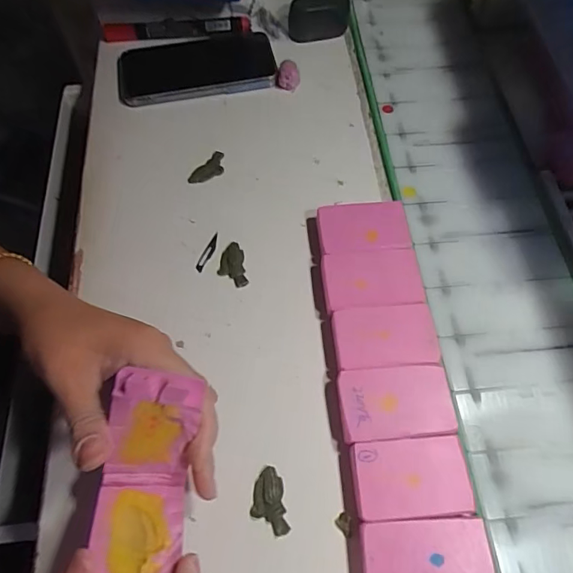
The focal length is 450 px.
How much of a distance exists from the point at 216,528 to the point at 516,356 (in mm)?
227

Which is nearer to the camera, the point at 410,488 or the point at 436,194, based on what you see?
the point at 410,488

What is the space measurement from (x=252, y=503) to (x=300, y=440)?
0.158ft

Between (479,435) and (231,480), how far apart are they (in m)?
0.160

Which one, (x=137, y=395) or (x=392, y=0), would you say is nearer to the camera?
(x=137, y=395)

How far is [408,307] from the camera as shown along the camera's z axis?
0.316 m

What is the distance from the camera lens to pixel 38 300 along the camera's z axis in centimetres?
27.2

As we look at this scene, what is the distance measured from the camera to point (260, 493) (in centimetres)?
27.8

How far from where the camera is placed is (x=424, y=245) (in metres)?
0.351

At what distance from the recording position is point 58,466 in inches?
11.24

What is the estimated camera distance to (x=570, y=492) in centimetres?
27.4

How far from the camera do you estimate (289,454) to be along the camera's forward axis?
291 millimetres

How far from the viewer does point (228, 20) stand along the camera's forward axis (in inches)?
18.17

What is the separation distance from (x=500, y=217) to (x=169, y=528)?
321 mm

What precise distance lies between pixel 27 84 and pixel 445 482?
58.73 inches

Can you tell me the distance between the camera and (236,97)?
16.98 inches

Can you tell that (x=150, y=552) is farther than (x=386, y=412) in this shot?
No

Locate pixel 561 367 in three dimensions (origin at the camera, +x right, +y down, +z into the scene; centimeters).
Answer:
(18.8, 5.5, 31.0)

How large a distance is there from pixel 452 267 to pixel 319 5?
0.980 ft

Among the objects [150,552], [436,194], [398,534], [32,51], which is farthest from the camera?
[32,51]

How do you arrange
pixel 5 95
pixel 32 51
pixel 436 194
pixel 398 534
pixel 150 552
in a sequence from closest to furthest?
1. pixel 150 552
2. pixel 398 534
3. pixel 436 194
4. pixel 32 51
5. pixel 5 95

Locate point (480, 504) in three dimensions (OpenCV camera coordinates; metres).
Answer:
(0.117, 0.131, 0.271)

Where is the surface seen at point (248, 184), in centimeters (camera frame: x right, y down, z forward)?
(-3.2, -8.7, 38.4)
